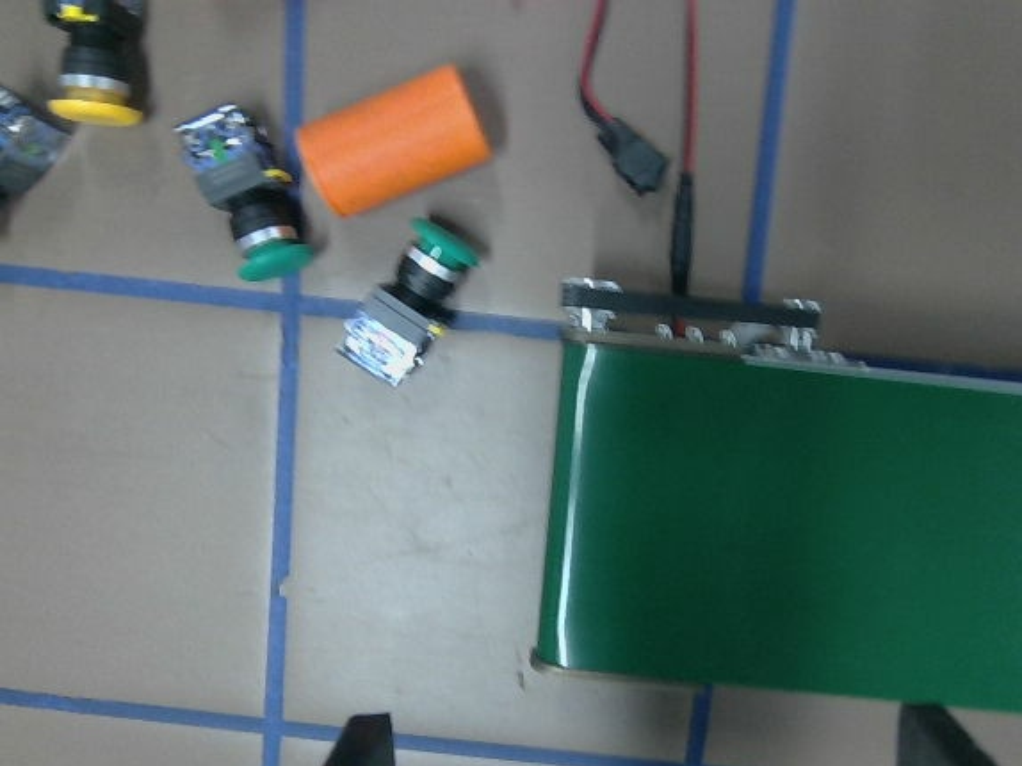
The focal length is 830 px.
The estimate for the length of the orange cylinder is 8cm.
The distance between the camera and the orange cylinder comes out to 38cm.
